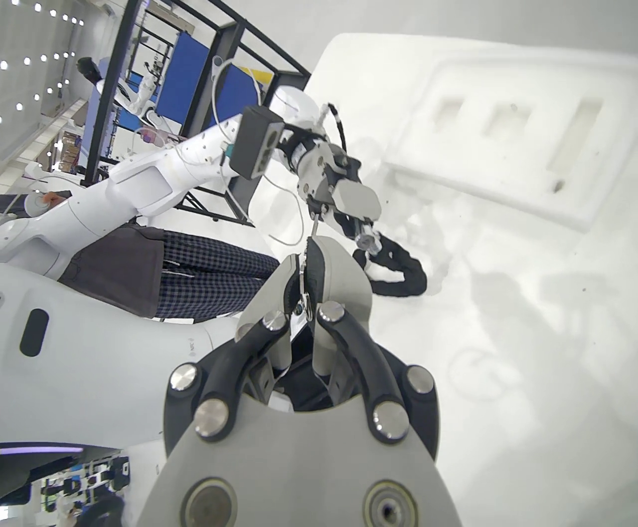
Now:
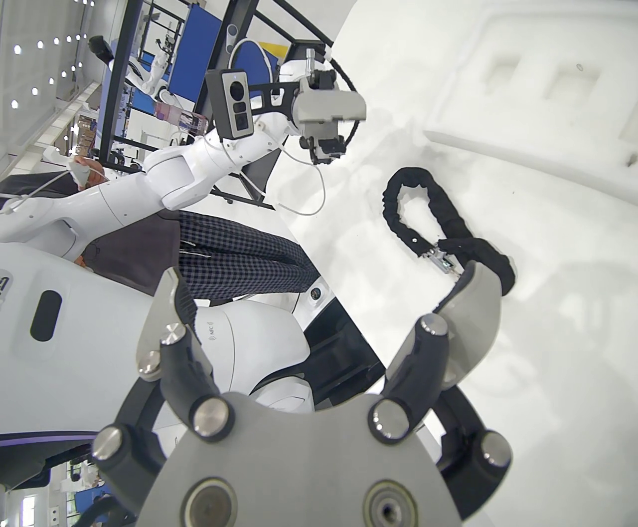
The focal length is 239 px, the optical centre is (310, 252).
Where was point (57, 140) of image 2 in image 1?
[40, 156]
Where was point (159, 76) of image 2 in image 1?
[147, 97]
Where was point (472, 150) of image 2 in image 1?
[426, 179]
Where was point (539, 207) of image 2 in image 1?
[481, 229]
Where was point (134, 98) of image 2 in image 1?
[120, 116]
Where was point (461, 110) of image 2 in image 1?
[415, 145]
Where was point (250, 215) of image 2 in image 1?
[235, 233]
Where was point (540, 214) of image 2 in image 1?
[482, 235]
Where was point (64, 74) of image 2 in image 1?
[49, 90]
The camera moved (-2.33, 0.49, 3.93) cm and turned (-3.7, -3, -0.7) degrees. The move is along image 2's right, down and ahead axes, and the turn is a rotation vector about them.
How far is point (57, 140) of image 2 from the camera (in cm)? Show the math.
Same point in image 1: (40, 156)
Lens distortion: too large to triangulate
Estimated depth ~ 441.4 cm
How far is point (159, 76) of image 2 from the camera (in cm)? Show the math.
Same point in image 1: (147, 97)
Lens distortion: too large to triangulate
Estimated depth ~ 206.0 cm
